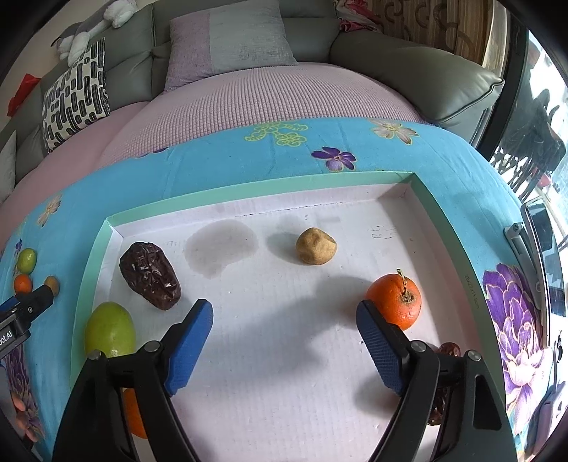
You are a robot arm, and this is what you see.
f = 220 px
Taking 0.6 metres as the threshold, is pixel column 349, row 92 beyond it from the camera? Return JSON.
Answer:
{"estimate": false}
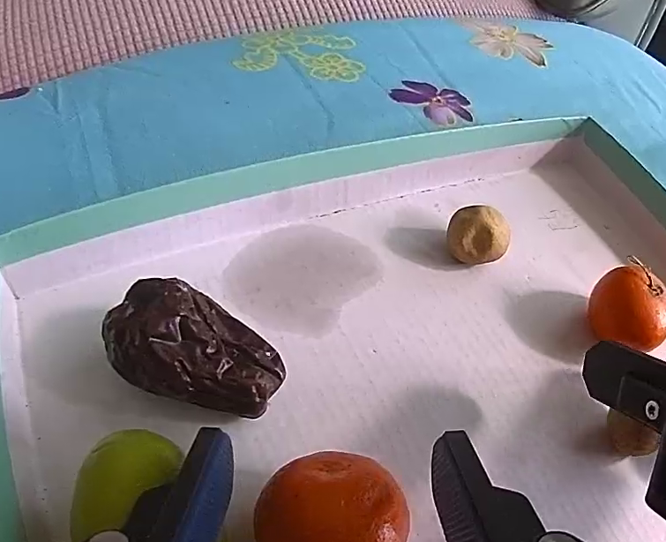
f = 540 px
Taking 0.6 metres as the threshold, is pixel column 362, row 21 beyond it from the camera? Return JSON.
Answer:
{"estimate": false}
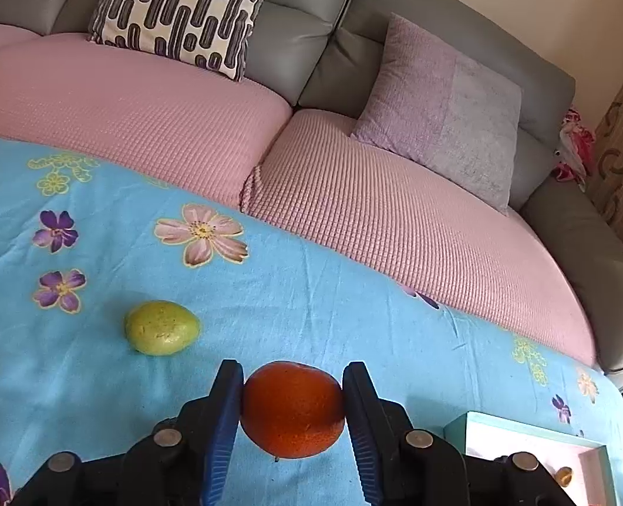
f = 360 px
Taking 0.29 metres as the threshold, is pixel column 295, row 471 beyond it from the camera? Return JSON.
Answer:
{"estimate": false}
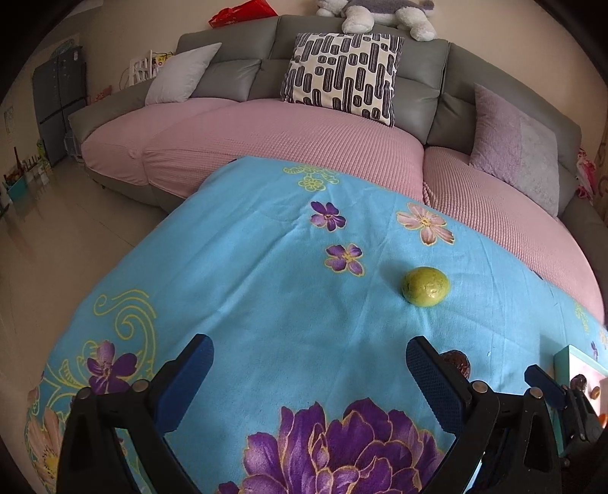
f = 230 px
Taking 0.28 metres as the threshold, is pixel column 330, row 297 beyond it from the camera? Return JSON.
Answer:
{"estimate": false}
